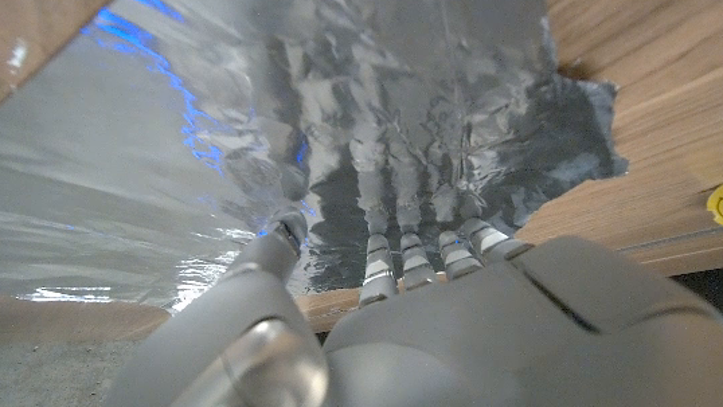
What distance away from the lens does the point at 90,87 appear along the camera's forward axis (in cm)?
8.6

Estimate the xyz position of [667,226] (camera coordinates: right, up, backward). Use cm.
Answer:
(24.4, -1.7, -22.3)

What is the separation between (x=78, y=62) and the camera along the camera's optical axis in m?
0.079

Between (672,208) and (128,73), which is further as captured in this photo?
(672,208)

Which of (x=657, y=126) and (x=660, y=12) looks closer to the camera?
(x=660, y=12)

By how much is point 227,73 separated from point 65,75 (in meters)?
0.041

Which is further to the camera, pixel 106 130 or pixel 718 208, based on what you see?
pixel 718 208

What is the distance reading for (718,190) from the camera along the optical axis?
0.545 ft

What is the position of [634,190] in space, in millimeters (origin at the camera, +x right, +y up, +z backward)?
(160, 7, -166)

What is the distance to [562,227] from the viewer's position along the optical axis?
0.706 ft

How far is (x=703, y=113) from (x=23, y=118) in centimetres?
23.5

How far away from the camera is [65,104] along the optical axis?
9.0 cm

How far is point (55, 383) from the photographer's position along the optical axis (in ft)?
2.431

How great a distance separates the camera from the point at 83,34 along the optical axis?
0.074 m

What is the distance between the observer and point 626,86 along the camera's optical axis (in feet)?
0.323

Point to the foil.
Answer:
(358,93)

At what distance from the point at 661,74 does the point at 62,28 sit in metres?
0.173

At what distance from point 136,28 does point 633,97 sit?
0.499 feet
